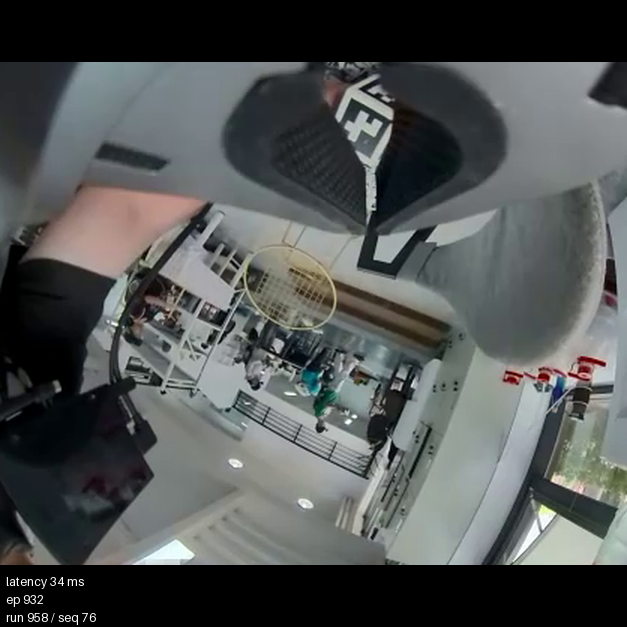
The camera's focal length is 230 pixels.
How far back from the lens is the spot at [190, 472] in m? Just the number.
2.48
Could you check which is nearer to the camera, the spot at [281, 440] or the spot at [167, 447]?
spot at [167, 447]
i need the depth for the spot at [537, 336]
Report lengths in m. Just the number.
0.14
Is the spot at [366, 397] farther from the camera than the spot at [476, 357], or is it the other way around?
spot at [366, 397]
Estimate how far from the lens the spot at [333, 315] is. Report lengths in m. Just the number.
2.67
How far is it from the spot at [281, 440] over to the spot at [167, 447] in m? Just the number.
2.11
